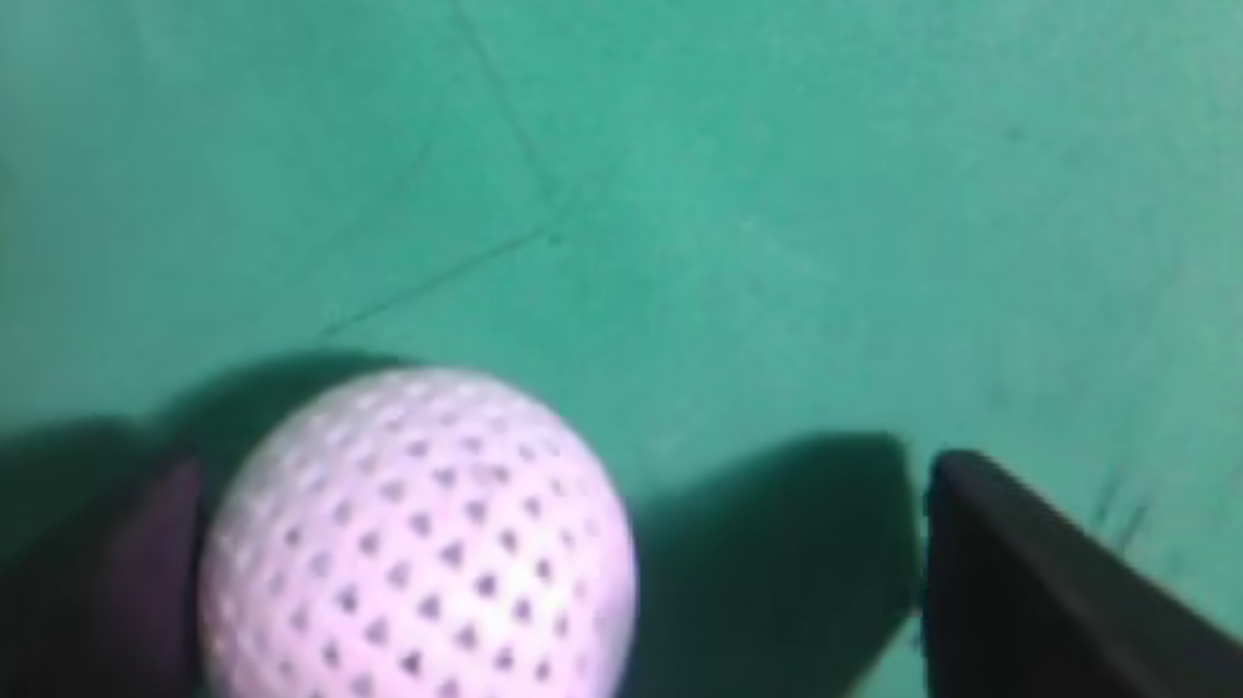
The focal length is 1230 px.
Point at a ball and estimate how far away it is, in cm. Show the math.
Location: (422, 573)
Edge pixels: (202, 593), (636, 593)
Apparent span = 636 − 202 = 434 px
Physical span ≈ 4.0 cm
Distance from the camera = focal length × physical span ÷ apparent span = 1230 × 4.0 ÷ 434 = 11.3 cm
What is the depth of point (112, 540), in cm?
9.4
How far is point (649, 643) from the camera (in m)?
0.140
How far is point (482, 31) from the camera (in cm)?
13.5
